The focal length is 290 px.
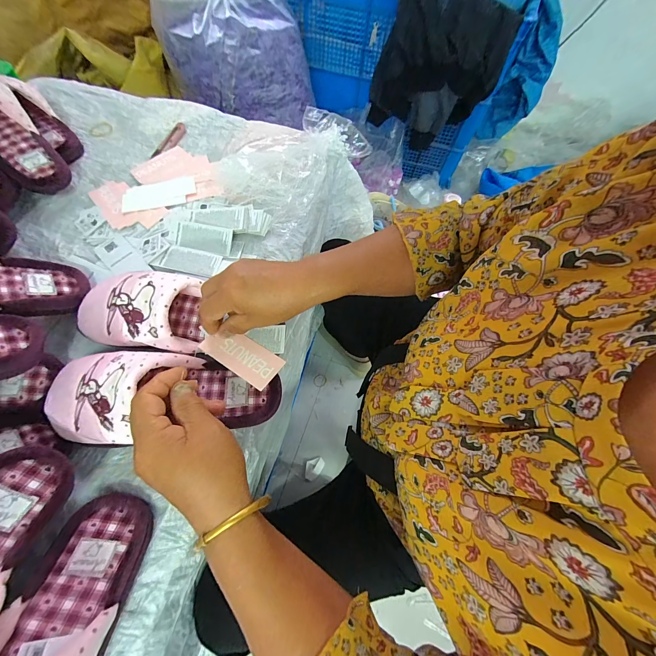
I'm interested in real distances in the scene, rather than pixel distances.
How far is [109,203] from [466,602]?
627 millimetres

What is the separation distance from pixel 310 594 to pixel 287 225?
0.433m

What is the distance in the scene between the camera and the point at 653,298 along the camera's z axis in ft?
0.463

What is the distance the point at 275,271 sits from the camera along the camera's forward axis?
0.295 meters

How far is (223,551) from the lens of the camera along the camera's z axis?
0.207 metres

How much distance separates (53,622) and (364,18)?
4.369ft

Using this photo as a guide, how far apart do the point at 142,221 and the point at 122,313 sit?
0.199 metres

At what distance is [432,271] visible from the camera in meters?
0.319

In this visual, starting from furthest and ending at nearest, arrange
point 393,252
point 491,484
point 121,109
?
point 121,109 → point 393,252 → point 491,484

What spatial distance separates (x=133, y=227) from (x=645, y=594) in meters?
0.587

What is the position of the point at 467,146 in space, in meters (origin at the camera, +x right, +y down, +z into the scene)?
(0.558, -0.729, 1.167)

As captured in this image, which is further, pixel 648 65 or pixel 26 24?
pixel 648 65

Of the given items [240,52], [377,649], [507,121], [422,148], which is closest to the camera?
[377,649]

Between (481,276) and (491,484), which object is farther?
(481,276)

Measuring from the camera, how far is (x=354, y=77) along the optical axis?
3.267ft

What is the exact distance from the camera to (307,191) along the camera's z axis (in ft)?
1.549

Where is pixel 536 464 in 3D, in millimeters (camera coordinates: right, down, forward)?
(110, 72, 154)

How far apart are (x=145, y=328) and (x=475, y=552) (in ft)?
1.134

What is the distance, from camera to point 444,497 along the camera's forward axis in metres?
0.202

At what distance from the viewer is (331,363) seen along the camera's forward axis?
92.4cm

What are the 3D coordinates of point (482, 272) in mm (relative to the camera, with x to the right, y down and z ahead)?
(127, -46, 239)

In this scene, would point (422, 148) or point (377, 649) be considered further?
point (422, 148)

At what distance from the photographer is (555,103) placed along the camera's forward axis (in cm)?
132.2
